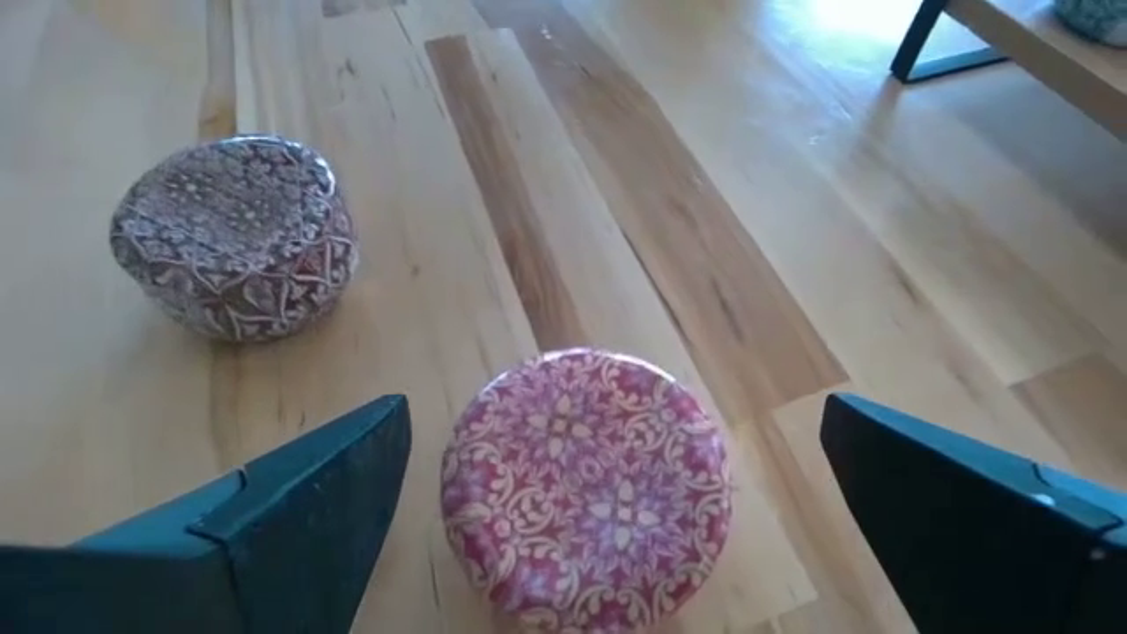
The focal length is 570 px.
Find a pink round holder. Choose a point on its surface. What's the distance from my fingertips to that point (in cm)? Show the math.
Where the fingertips would meet: at (630, 415), depth ≈ 10.9 cm
Pink round holder: at (589, 490), depth ≈ 12.0 cm
Forward = object depth - fingertip depth = 12.0 - 10.9 = 1.1 cm
Right of the fingertips ≈ -0.8 cm
Down from the fingertips ≈ 1.8 cm
Total distance = √(forward² + right² + down²) = √(1.1² + (-0.8)² + 1.8²) = 2.3 cm
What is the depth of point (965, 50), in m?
0.27
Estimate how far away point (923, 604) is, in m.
0.08
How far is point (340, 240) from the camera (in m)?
0.17
